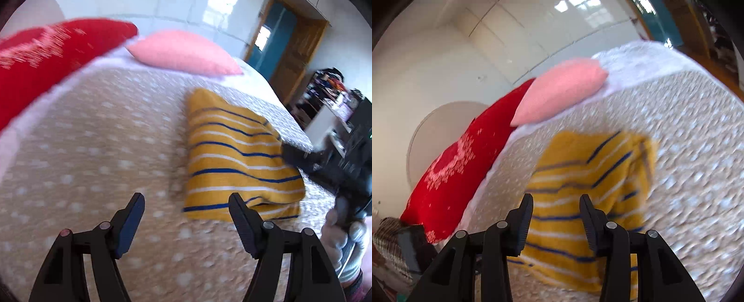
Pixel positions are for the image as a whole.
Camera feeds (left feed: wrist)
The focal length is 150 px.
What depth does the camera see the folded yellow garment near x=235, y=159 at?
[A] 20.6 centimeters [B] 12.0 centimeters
A
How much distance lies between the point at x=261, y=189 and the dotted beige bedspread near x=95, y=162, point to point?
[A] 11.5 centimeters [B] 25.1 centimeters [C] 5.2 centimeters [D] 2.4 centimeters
B
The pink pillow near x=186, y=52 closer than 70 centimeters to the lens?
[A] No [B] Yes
B
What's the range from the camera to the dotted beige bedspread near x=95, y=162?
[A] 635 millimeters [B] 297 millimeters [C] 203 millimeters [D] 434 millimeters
C
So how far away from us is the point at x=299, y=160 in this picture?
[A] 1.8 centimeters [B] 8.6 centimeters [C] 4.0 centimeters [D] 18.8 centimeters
D
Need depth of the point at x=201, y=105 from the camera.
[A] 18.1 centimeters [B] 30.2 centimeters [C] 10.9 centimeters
B
